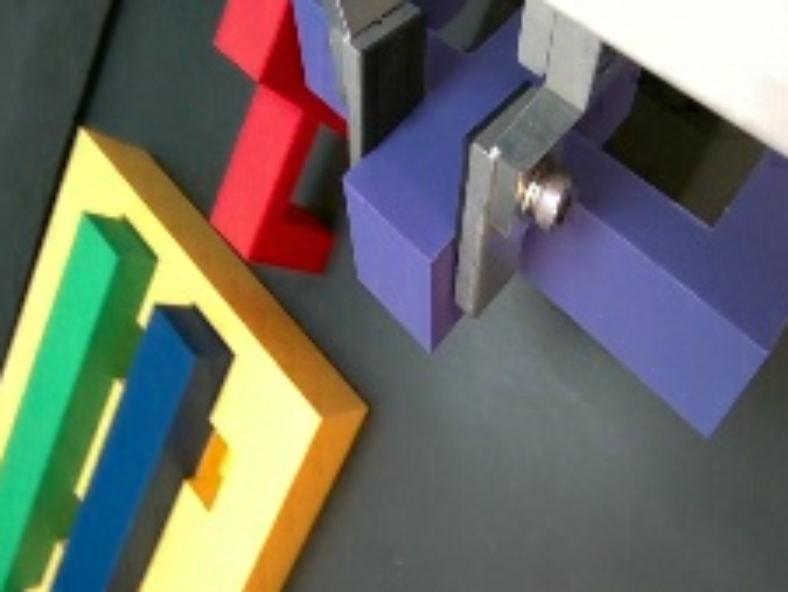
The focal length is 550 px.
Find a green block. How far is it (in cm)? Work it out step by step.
Pixel: (89, 338)
Endpoints: (21, 397), (94, 421)
Apparent size = sqrt((94 - 21)^2 + (421 - 397)^2) = 77 px
Real size ≈ 4.6 cm
Distance = focal length * real size / apparent size = 550 * 4.6 / 77 = 32.9 cm
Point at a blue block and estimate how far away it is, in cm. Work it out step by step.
Pixel: (159, 436)
Endpoints: (87, 496), (163, 524)
Apparent size = sqrt((163 - 87)^2 + (524 - 496)^2) = 81 px
Real size ≈ 4.4 cm
Distance = focal length * real size / apparent size = 550 * 4.4 / 81 = 29.9 cm
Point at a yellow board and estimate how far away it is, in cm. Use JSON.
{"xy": [285, 422], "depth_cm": 28.5}
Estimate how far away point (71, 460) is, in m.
0.346
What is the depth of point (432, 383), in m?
0.308
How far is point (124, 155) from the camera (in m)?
0.367
